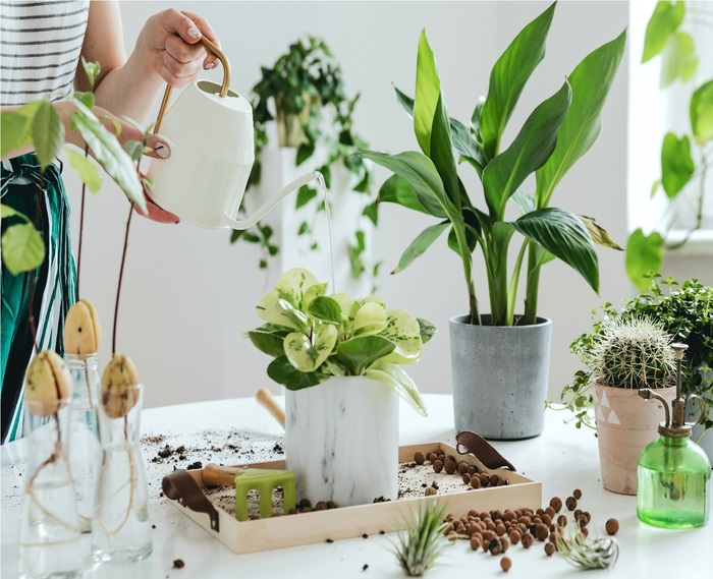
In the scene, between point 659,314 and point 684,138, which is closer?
point 659,314

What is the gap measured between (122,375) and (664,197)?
2.24 m

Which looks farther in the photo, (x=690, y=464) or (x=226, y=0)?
(x=226, y=0)

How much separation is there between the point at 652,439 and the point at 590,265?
0.78 ft

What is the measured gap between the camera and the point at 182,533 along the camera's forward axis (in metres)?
0.91

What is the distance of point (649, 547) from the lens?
88 cm

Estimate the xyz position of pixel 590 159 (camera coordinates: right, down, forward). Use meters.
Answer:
(0.69, -0.38, 2.57)

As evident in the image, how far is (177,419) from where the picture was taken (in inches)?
55.2

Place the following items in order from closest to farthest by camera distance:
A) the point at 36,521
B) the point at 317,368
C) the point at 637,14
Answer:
the point at 36,521
the point at 317,368
the point at 637,14

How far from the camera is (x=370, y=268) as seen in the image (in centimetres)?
280

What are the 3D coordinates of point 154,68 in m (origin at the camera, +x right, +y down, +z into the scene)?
(-0.32, -0.34, 1.36)

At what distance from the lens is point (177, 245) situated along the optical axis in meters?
2.62

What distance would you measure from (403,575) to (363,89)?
2231 millimetres

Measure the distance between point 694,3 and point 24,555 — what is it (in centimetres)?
251

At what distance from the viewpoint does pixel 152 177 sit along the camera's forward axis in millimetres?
1045

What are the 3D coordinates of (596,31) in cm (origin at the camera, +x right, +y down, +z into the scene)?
(70, -76, 255)

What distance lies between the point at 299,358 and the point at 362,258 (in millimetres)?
1801

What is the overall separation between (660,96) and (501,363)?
165 cm

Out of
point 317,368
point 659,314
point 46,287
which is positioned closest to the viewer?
point 317,368

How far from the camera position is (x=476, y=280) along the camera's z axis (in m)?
2.82

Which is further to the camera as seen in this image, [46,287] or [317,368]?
[46,287]

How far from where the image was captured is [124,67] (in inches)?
57.2

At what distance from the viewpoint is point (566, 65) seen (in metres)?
2.61
